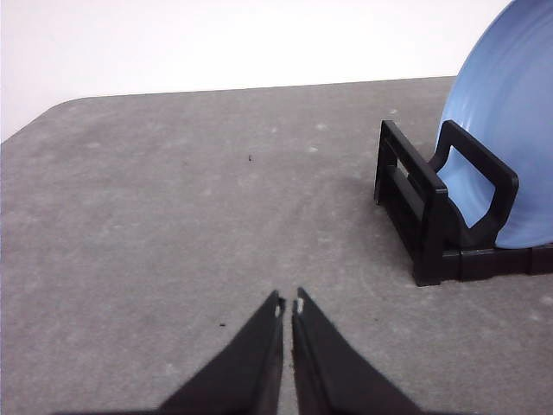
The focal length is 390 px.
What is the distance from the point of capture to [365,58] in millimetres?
677

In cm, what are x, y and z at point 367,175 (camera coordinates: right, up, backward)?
(8.5, 3.3, -41.7)

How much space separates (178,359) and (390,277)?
0.155 meters

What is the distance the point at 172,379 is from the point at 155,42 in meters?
0.587

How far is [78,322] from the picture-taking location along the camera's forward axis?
269mm

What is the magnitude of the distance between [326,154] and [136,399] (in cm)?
32.5

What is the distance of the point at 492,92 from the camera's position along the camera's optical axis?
34.6 cm

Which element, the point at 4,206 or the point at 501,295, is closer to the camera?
the point at 501,295

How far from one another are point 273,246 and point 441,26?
53.7cm

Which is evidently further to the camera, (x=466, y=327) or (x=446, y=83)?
(x=446, y=83)

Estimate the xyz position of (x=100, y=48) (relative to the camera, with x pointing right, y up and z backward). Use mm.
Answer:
(-312, 263, -659)

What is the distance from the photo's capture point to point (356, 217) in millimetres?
354

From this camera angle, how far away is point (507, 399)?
208 mm

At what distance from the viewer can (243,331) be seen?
0.313 ft

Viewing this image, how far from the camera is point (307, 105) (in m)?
0.610

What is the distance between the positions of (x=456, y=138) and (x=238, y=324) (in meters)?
0.220

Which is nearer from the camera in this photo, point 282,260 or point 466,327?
point 466,327

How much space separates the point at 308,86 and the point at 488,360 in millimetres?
556

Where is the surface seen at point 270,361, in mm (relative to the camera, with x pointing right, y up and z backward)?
(-4, -32, -82)

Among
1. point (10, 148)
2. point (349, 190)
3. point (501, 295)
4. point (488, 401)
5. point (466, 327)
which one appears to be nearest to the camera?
point (488, 401)

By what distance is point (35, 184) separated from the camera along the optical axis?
43.9cm

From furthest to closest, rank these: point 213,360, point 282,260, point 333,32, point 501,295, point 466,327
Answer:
point 333,32, point 282,260, point 501,295, point 466,327, point 213,360

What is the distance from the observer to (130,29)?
2.116ft
